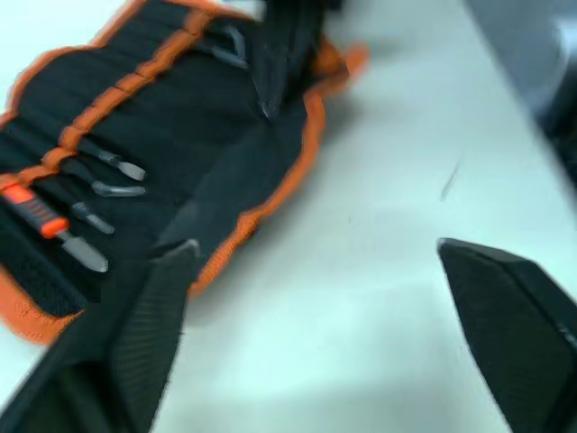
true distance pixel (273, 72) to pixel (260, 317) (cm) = 12
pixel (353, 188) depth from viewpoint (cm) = 16
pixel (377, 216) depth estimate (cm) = 15
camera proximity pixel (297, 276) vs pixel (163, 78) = pixel (297, 276)
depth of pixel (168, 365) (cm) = 8
